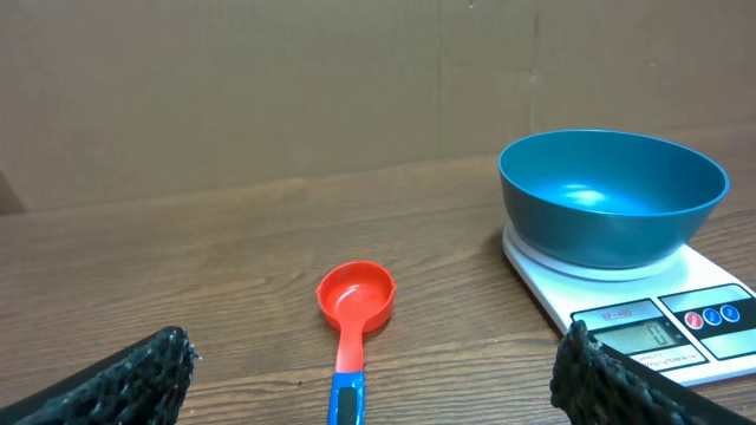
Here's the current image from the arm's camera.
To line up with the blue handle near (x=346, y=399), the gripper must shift left.
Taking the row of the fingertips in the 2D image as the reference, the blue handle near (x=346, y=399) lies below it.
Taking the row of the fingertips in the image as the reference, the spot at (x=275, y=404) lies below it.
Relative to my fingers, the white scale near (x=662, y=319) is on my right.
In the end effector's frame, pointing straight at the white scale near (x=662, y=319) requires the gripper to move down.
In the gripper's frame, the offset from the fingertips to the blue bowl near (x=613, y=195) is 23.5 cm right, 8.0 cm down and 28.2 cm forward.
